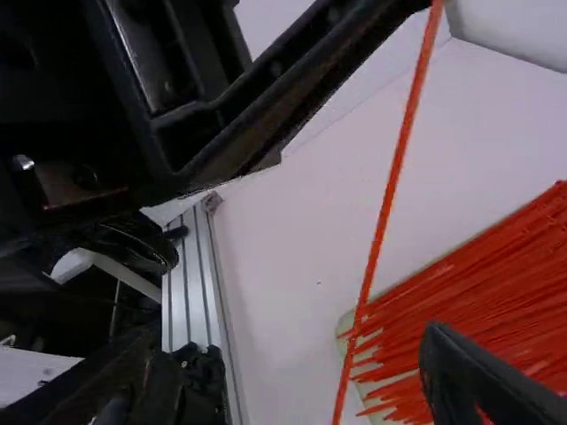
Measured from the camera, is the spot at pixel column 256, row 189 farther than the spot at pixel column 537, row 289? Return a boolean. true
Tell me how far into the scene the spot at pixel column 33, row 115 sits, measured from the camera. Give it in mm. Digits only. 59
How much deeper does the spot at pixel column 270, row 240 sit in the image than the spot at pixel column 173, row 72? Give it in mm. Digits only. 592
